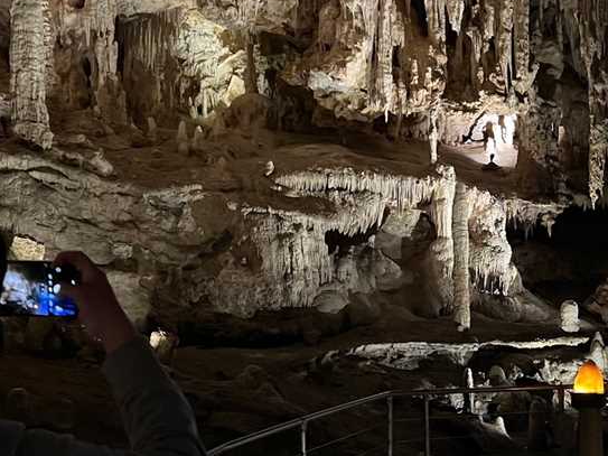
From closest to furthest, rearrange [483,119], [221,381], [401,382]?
1. [221,381]
2. [401,382]
3. [483,119]

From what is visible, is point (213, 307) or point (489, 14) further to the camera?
point (489, 14)

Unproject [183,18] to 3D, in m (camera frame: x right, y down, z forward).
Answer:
(-2.88, -4.98, 18.90)

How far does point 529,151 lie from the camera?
68.2 ft

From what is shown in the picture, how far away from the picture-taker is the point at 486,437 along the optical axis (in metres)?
11.3

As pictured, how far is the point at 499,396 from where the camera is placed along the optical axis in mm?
14613

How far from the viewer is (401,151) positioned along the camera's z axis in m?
19.6

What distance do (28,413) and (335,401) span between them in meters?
5.28

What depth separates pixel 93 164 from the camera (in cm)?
1377

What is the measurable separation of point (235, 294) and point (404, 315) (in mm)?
3892

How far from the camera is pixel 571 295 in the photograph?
24.5 metres

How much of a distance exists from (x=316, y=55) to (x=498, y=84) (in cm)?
422

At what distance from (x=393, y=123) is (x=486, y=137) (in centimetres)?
270

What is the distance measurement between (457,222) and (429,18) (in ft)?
16.0

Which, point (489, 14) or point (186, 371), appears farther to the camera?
point (489, 14)

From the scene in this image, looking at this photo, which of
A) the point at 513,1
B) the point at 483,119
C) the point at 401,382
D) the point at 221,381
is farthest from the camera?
the point at 483,119

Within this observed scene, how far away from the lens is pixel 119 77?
62.5ft

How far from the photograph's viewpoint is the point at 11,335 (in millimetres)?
11031

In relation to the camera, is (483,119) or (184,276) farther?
(483,119)

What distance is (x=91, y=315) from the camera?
114cm

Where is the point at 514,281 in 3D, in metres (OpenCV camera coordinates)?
(4.98, 1.28, 19.22)

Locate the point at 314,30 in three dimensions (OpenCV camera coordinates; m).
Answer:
(0.24, -4.87, 19.86)

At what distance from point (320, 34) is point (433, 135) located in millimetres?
3549
